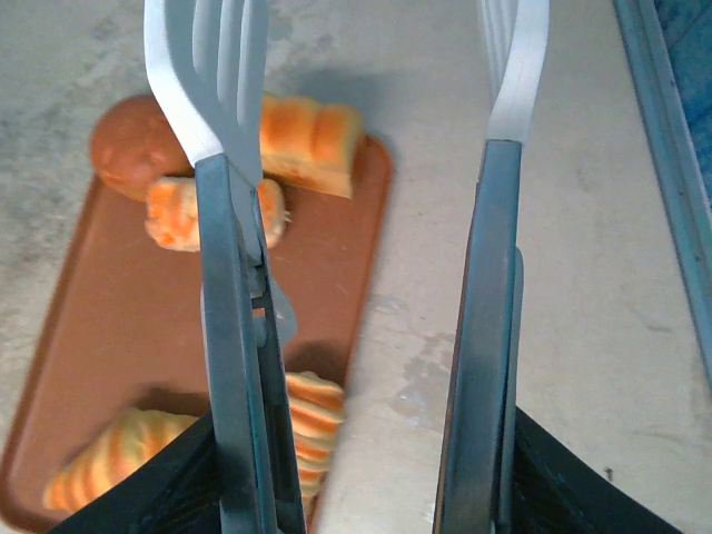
How far is it, along the gripper's heading, from the fingertips to the tray seen at (x=119, y=345) in cm?
=> 22.6
Is the tray seen at (x=119, y=345) located on the left relative to the gripper in this image?
=> yes
